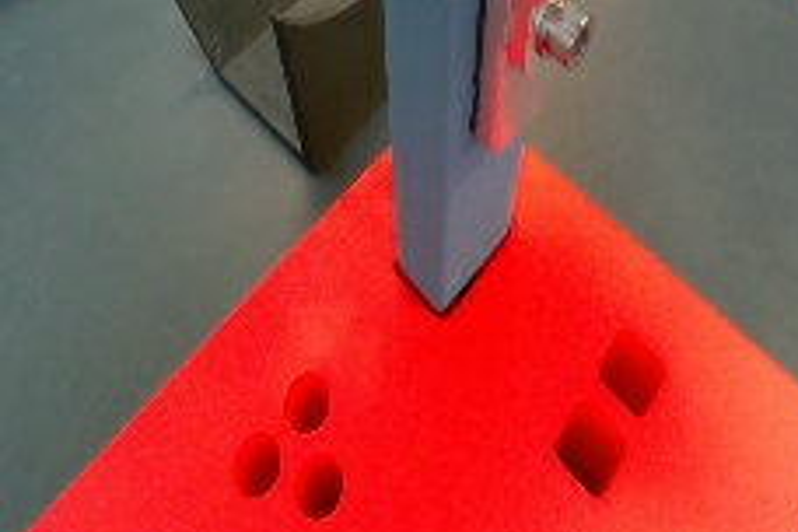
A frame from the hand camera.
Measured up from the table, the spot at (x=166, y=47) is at zero centimetres.
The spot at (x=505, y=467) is five centimetres above the table.
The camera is twenty-two centimetres above the table.
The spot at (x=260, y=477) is four centimetres above the table.
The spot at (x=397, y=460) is five centimetres above the table.
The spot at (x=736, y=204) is zero centimetres above the table.
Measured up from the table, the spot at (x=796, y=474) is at five centimetres.
